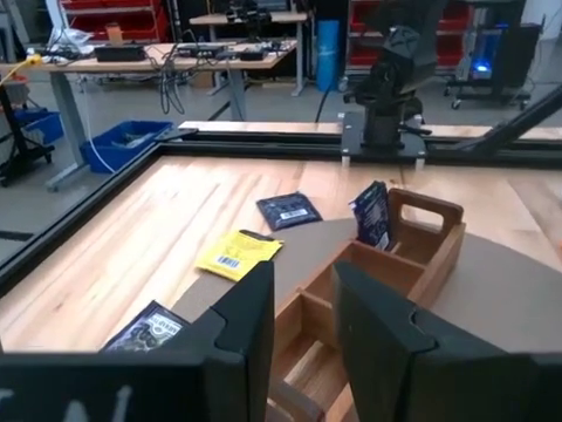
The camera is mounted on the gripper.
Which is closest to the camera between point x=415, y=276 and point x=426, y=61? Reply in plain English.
Point x=415, y=276 is the nearer one.

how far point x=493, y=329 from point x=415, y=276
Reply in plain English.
Just about 7.6 cm.

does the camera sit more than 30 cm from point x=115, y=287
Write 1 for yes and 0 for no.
1

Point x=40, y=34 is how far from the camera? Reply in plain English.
Somewhere near 430.8 cm.

